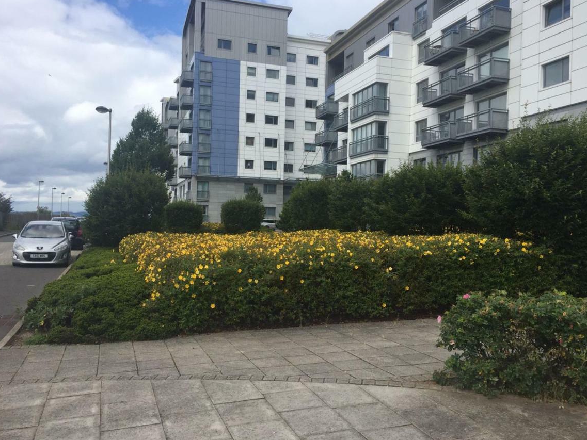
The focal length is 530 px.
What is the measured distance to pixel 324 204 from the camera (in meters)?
23.2

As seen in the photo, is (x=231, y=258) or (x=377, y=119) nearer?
(x=231, y=258)

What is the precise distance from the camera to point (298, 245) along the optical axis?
858 cm

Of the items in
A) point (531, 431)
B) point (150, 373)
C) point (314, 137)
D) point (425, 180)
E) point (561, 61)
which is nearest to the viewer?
point (531, 431)

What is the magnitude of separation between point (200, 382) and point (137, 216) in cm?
1512

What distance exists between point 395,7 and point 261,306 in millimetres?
34349

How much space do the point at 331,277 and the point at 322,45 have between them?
56575 millimetres

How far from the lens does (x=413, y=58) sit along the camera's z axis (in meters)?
35.4

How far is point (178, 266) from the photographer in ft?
24.6

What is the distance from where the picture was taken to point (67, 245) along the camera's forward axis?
1800 centimetres

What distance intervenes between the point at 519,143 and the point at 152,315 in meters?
7.52

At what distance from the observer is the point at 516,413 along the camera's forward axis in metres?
4.21

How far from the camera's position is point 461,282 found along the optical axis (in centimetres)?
887

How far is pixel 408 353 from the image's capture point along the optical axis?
6222 millimetres

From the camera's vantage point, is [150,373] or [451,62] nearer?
[150,373]

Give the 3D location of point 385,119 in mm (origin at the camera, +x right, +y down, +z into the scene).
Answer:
(6223, -6781, 35531)

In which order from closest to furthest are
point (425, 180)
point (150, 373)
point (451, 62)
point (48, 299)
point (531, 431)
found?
point (531, 431) < point (150, 373) < point (48, 299) < point (425, 180) < point (451, 62)

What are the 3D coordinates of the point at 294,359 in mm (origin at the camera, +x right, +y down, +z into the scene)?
(6, 1571, 5939)

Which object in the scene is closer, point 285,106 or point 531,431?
point 531,431

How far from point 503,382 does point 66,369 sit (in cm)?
429

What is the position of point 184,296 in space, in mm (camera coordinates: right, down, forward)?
(-1492, 1047, 7200)

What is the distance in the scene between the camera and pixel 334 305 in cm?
800

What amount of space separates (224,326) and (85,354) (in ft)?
6.49
